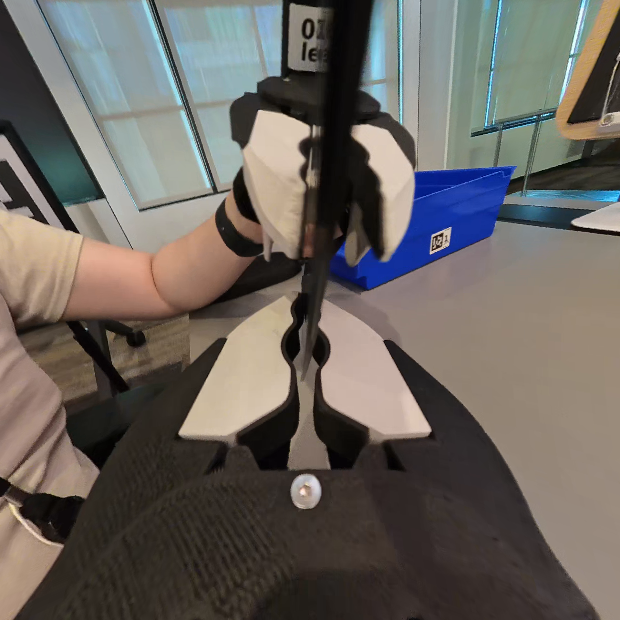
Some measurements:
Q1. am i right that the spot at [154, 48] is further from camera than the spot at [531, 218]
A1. Yes

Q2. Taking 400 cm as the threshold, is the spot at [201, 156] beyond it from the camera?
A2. No

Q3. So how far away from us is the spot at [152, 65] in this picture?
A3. Approximately 207 cm

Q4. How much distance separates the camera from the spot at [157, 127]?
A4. Approximately 222 cm

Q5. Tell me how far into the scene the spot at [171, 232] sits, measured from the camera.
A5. Approximately 250 cm

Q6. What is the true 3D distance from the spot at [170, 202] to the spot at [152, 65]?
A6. Approximately 101 cm

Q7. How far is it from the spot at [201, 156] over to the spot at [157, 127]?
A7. Approximately 38 cm

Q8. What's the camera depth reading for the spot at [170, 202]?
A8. Approximately 245 cm

